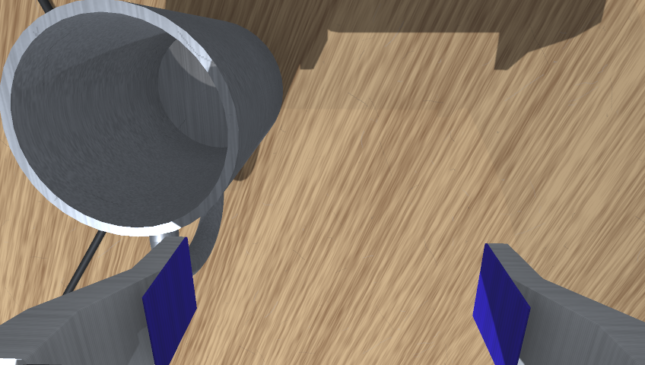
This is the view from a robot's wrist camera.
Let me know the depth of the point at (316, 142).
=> 0.218 m
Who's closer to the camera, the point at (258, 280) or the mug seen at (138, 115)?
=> The mug seen at (138, 115)
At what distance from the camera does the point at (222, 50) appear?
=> 0.121 m
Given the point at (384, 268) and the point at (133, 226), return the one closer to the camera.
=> The point at (133, 226)
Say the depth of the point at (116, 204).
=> 0.134 m
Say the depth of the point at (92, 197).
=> 0.130 m
